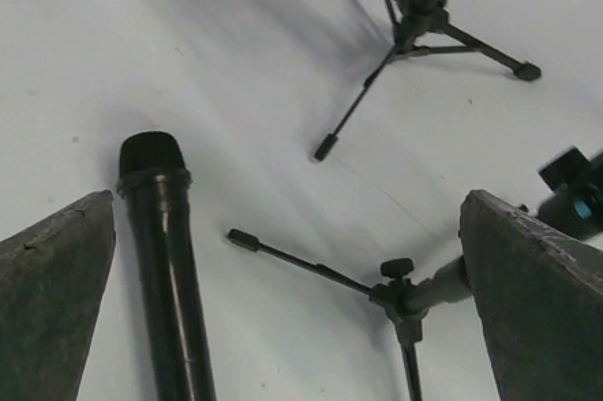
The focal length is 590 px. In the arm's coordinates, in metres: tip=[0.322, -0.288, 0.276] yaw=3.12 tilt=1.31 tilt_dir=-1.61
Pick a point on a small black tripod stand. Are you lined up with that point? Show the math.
Small black tripod stand: pixel (403, 299)
Where the gripper would land if it went straight down: (262, 328)
Error right in the picture ≈ 0.084 m
Error up in the picture ≈ 0.013 m
Picture right, in the arm's axes = (cos(yaw), sin(yaw)) = (cos(3.12), sin(3.12)) = (-1.000, 0.022)
Picture up, in the arm's axes = (-sin(yaw), cos(yaw)) = (-0.022, -1.000)
Move = error right × picture right + error up × picture up = 0.084 × (-1.000, 0.022) + 0.013 × (-0.022, -1.000) = (-0.084, -0.011) m
New position = tip + move = (0.322, -0.288) + (-0.084, -0.011) = (0.238, -0.299) m
Distance to move = √((-0.084)² + (-0.011)²) = 0.085 m
Lined up (within 0.02 m)? 0.085 ≥ 0.02, so no
